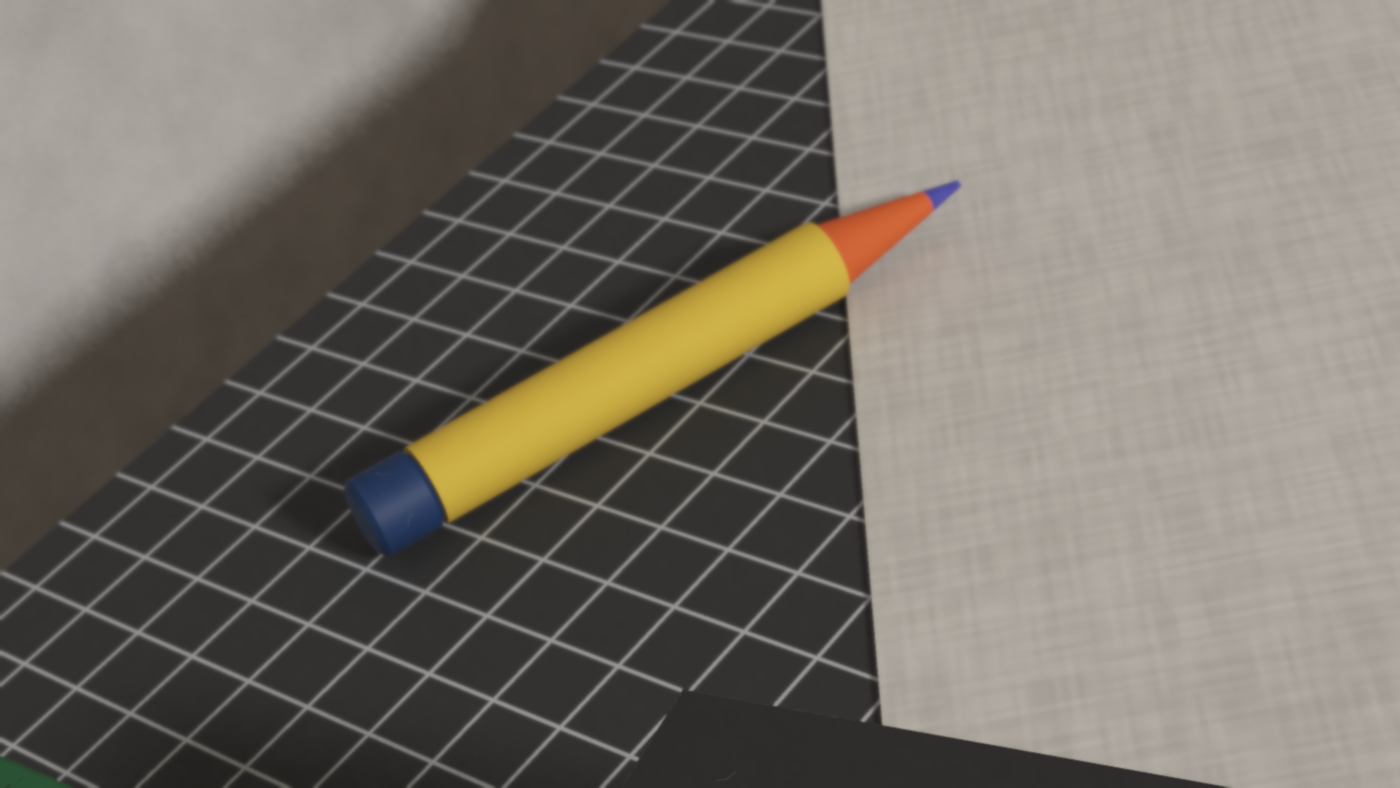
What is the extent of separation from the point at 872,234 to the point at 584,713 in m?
0.096

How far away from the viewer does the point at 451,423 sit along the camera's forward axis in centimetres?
38.6

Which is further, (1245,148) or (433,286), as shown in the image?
(433,286)

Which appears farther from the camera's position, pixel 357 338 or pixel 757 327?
pixel 357 338

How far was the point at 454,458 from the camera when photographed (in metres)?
0.381

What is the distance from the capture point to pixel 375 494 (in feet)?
1.238

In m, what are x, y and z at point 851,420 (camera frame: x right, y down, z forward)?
(0.022, 0.004, 0.384)

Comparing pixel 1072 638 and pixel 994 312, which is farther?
pixel 994 312

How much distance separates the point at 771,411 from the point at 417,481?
54mm

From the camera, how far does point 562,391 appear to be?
38.6cm

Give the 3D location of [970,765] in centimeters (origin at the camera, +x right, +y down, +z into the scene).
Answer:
(2.5, 3.4, 23.8)

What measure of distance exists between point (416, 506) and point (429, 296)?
6.9 centimetres

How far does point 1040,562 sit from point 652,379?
0.234 feet

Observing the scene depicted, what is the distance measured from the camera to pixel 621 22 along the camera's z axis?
2.445 feet

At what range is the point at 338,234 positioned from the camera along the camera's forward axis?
2.230 ft

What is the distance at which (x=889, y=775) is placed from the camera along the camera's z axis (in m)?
0.239

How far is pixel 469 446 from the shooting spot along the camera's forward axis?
0.382 m
